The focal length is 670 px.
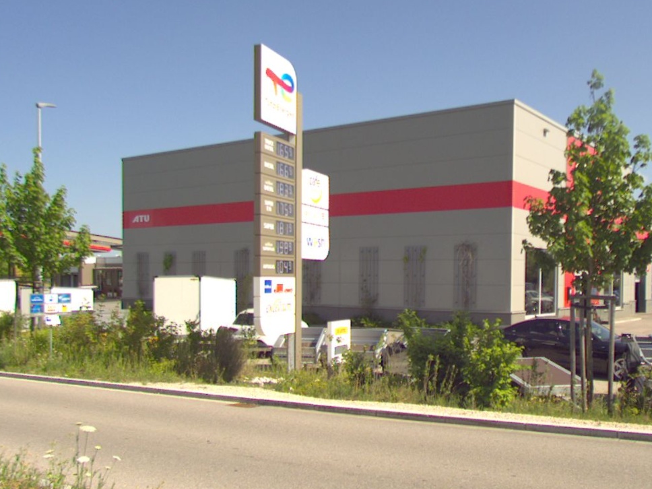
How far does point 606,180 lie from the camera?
1059 centimetres

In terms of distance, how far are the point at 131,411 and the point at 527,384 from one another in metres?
6.43

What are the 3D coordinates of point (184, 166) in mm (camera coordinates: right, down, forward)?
(-7640, -4127, 38189)

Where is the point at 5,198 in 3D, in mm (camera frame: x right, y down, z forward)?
(-8628, -1178, 19367)

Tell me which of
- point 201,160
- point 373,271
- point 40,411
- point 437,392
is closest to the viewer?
point 40,411

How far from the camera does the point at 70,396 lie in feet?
38.8

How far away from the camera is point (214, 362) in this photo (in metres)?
14.3

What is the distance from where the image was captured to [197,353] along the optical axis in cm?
1437

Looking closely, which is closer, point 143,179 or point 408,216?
point 408,216

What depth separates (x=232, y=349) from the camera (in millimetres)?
14823

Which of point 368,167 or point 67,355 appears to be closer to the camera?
point 67,355

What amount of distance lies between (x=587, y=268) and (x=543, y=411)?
9.41 ft

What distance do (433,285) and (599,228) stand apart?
55.7ft

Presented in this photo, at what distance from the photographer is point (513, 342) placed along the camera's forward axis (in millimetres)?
10453

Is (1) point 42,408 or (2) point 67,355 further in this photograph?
(2) point 67,355

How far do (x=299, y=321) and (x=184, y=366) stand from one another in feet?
8.27

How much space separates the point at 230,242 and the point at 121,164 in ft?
34.0

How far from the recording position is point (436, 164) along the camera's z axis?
2799cm

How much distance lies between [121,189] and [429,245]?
848 inches

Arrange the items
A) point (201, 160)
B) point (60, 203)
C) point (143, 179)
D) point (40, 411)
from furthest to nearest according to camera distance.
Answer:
point (143, 179) → point (201, 160) → point (60, 203) → point (40, 411)

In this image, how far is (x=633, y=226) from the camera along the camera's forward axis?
410 inches

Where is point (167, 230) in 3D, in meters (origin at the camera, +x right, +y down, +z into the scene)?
(-8.78, -0.70, 38.99)

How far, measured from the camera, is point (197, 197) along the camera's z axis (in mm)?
37451
